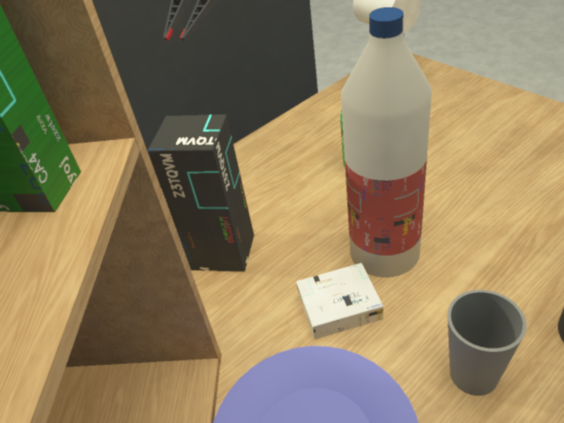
Between point 364,251 and the bottle seen at 386,149, the distance is 15.8 centimetres.
From point 496,196 to the cup seen at 485,330 it is 26.0 centimetres.
The depth at point 214,393 is 56.0 centimetres.
Between point 13,145 and the cup seen at 485,330, the nearer to the camera turns out to be point 13,145.
Going straight from point 346,64 to the box seen at 204,190 covers 236.5 centimetres.
The distance between the lens and the bottle seen at 386,149 is 52.4 centimetres.
Point 496,196 is at a depth of 73.4 centimetres.
From the viewpoint of this photo, the box seen at 204,190 is 60.0 centimetres away.
